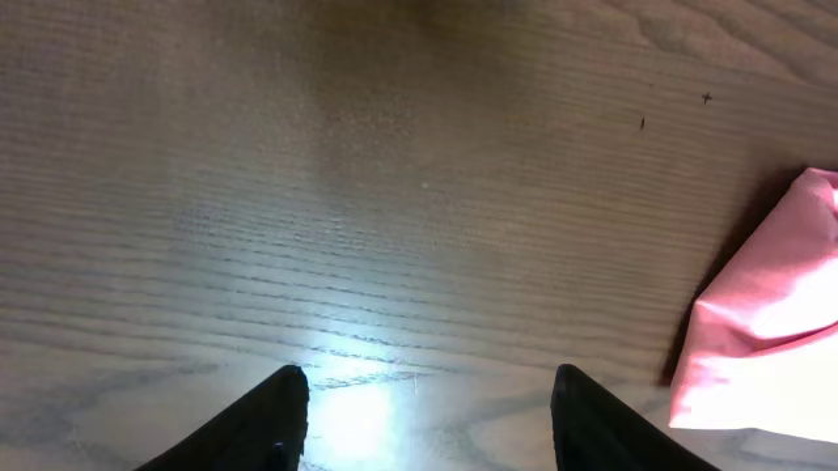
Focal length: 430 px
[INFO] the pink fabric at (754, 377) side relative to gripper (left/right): right
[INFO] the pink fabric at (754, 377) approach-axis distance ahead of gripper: 11.0 centimetres
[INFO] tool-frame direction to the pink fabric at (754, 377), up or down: down
